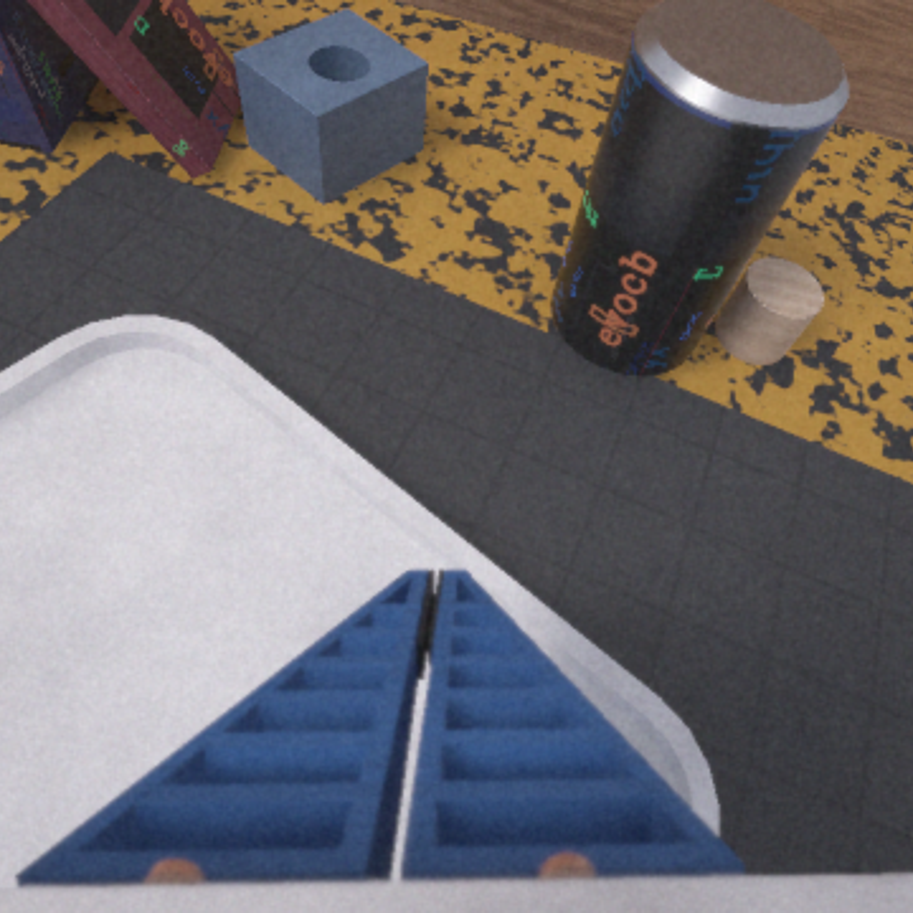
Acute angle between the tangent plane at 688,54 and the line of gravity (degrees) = 89
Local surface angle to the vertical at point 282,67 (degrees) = 89
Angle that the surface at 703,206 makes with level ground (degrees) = 90
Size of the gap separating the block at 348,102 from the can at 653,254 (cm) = 10.5
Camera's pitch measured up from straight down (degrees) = 31
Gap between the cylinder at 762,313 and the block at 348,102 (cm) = 16.8
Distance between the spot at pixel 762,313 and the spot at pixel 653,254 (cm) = 7.8
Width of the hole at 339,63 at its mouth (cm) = 2.6
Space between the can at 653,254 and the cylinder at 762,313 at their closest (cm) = 1.2
